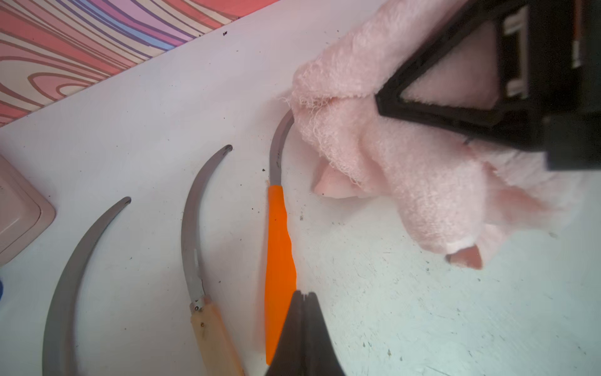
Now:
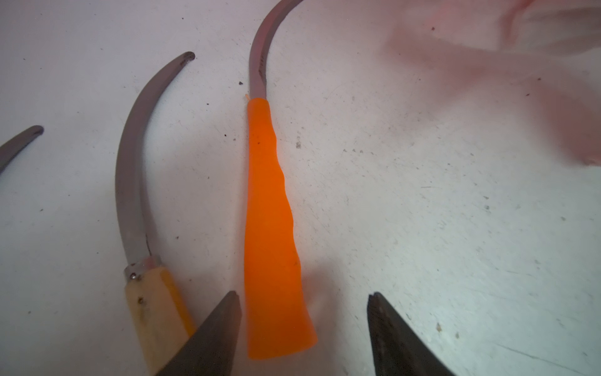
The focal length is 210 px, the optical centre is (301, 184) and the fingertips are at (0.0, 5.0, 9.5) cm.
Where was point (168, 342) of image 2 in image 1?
[219, 353]
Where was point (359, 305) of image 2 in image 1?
[337, 334]
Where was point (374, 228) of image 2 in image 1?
[350, 280]
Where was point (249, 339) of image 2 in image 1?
[266, 353]
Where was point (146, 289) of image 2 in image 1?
[205, 317]
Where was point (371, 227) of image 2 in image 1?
[348, 280]
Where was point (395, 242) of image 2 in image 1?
[364, 292]
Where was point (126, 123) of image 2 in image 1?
[187, 198]
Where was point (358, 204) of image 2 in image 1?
[340, 262]
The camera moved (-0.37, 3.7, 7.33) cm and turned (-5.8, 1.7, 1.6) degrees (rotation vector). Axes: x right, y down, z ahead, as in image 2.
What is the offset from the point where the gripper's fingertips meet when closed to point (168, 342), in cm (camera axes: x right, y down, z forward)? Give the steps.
In image 1: (219, 353)
Lens distortion: small
With the camera's turn undone = (219, 353) rotated by (5.8, -1.7, -1.6) degrees = (222, 324)
Shift in x = 222 − 168 = 54 px
Pixels from centre = 222 − 301 = -79 px
Depth = (focal length × move right − pixels from centre × move ahead) / shift = (210 × (-0.37) − (-79) × 7.33) / 54 = (-77.7 − (-579.07)) / 54 = 501.37 / 54 = 9.3 cm
Right of the camera ≈ -5.9 cm
Down from the camera ≈ 6.6 cm
From the fingertips = (right, down, depth) − fingertips = (-5.9, 6.6, 9.3) − (0.0, 5.0, 9.5) = (-5.9, 1.6, -0.2) cm
Would the fingertips close on that exact spot? no
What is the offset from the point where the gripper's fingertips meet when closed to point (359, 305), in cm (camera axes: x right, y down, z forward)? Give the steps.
In image 1: (337, 334)
Lens distortion: small
With the camera's turn undone = (337, 334) rotated by (5.8, -1.7, -1.6) degrees = (332, 302)
Shift in x = 332 − 359 = -27 px
Pixels from centre = 332 − 301 = 31 px
Depth = (focal length × move right − pixels from centre × move ahead) / shift = (210 × (-0.37) − 31 × 7.33) / (-27) = (-77.7 − 227.23) / (-27) = -304.93 / (-27) = 11.3 cm
Right of the camera ≈ 3.1 cm
Down from the camera ≈ 6.1 cm
From the fingertips = (right, down, depth) − fingertips = (3.1, 6.1, 11.3) − (0.0, 5.0, 9.5) = (3.1, 1.1, 1.8) cm
Would the fingertips close on that exact spot? maybe
